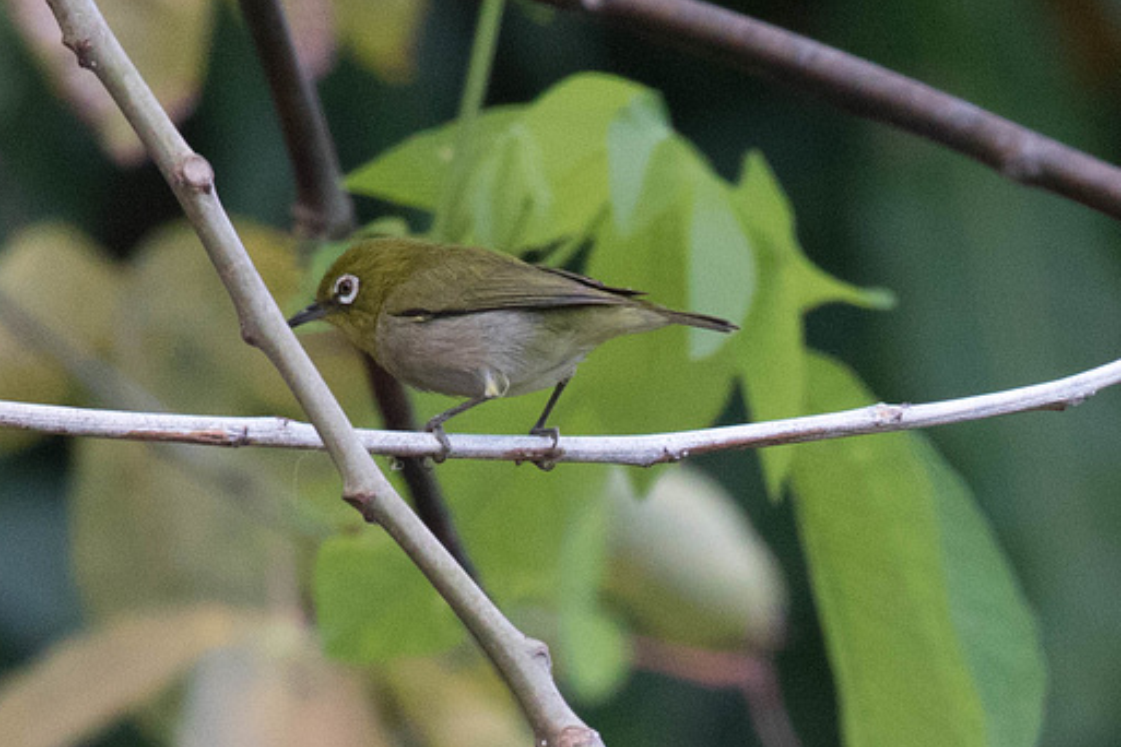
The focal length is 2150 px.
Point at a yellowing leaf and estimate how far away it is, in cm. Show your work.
Location: (202, 490)
Edge pixels: (180, 603), (241, 223)
Apparent size = sqrt((241 - 180)**2 + (603 - 223)**2) = 385 px
True size ~ 11.9 cm
Depth = focal length * true size / apparent size = 2150 * 11.9 / 385 = 66.5 cm
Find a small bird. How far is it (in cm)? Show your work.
Location: (479, 322)
Edge pixels: (296, 313), (733, 330)
Apparent size = sqrt((733 - 296)**2 + (330 - 313)**2) = 437 px
True size ~ 10.3 cm
Depth = focal length * true size / apparent size = 2150 * 10.3 / 437 = 50.7 cm
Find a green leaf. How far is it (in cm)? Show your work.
Location: (781, 311)
Edge pixels: (759, 153), (781, 490)
Apparent size = sqrt((781 - 759)**2 + (490 - 153)**2) = 338 px
True size ~ 8.0 cm
Depth = focal length * true size / apparent size = 2150 * 8.0 / 338 = 50.9 cm
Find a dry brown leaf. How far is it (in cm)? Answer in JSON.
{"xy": [62, 704], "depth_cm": 60.4}
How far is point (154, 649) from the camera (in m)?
0.601
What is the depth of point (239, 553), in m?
0.662
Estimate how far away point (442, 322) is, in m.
0.509
